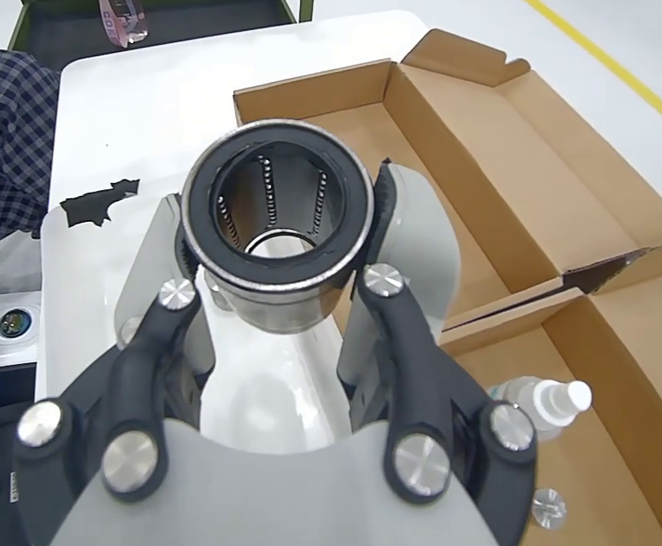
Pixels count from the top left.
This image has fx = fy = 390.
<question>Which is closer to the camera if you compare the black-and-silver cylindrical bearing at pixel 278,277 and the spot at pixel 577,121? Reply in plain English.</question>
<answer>In the depth comparison of the black-and-silver cylindrical bearing at pixel 278,277 and the spot at pixel 577,121, the closer one is the black-and-silver cylindrical bearing at pixel 278,277.</answer>
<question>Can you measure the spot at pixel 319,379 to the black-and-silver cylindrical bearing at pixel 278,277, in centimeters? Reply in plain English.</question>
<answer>In the real scene, the spot at pixel 319,379 and the black-and-silver cylindrical bearing at pixel 278,277 are separated by 26.6 cm, point to point.</answer>
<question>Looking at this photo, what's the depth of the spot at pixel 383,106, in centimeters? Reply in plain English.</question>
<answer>The camera depth at the spot at pixel 383,106 is 50.1 cm.</answer>
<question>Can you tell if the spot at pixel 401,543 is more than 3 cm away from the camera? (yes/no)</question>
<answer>Yes</answer>
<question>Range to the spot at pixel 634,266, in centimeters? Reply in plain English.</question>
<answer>Judging by eye, the spot at pixel 634,266 is 32.9 cm from the camera.</answer>
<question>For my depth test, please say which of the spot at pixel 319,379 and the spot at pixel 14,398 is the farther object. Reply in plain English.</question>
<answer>Of the pair the spot at pixel 319,379 and the spot at pixel 14,398, the one farther out is the spot at pixel 14,398.</answer>
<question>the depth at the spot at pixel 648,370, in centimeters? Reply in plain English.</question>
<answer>The range from the camera to the spot at pixel 648,370 is 31.5 cm.</answer>
